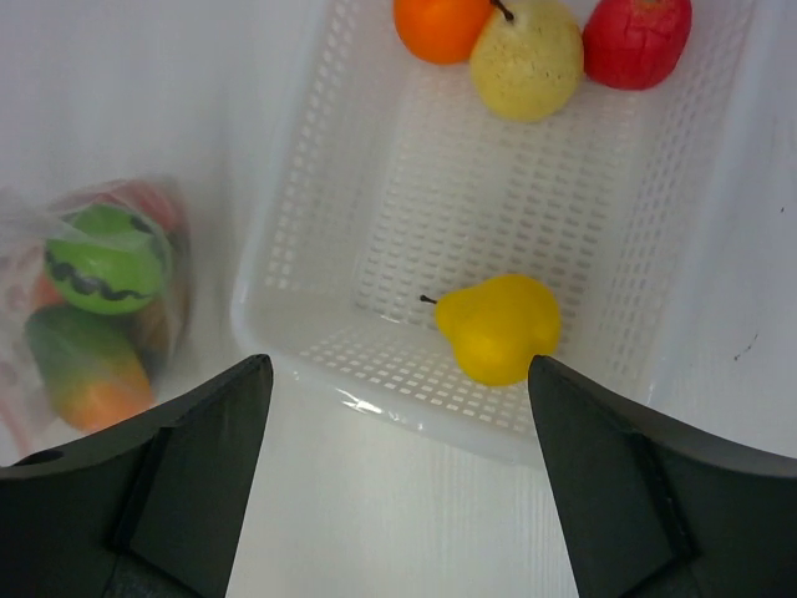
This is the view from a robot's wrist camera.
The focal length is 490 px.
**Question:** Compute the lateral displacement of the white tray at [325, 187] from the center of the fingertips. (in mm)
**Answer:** Just about 56 mm to the left.

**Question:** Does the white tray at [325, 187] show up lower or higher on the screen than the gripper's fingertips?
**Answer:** In the image, the white tray at [325, 187] appears higher than the gripper's fingertips.

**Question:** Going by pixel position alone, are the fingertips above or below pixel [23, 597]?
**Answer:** The fingertips appear above pixel [23, 597] in the photo.

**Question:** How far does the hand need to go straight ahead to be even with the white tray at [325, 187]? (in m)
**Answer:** 0.221 m.

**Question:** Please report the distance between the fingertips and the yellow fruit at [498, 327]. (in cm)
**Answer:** I'd put it at 17.4 cm.

